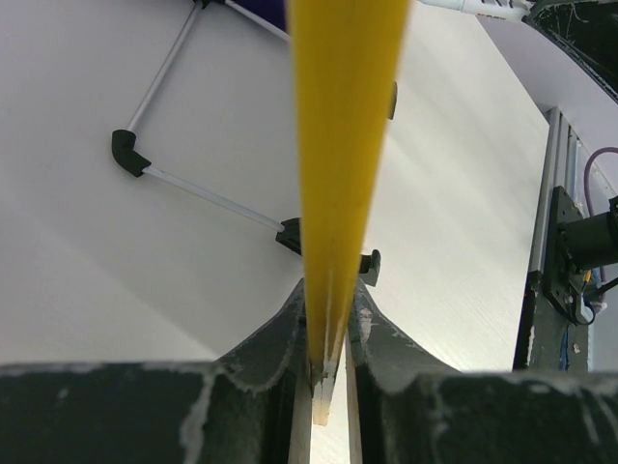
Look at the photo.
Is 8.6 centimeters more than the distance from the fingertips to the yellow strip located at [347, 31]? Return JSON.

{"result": false}

